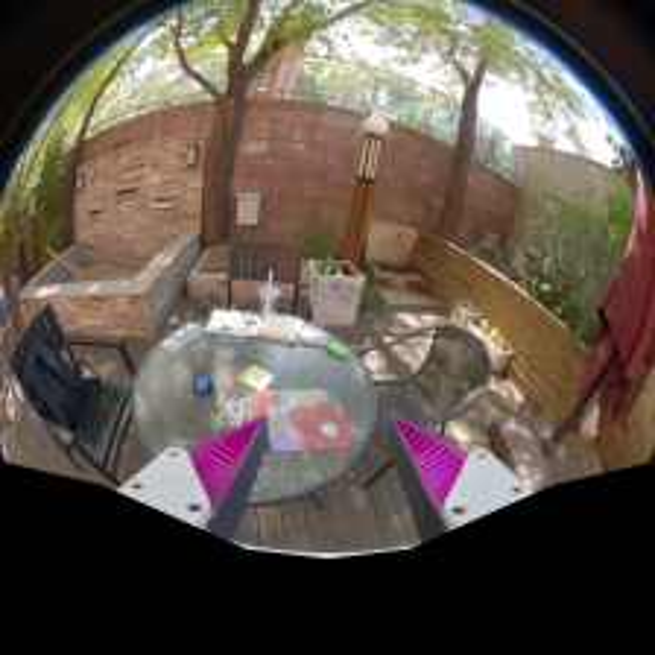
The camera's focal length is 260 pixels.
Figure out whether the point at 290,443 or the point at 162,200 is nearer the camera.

The point at 290,443

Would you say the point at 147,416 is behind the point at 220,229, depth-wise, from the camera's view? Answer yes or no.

No

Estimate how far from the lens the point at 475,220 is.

Approx. 390 cm

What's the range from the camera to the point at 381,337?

Approx. 241 cm

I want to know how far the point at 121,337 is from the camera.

Approx. 172 cm

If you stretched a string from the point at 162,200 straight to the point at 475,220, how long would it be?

Approx. 521 cm

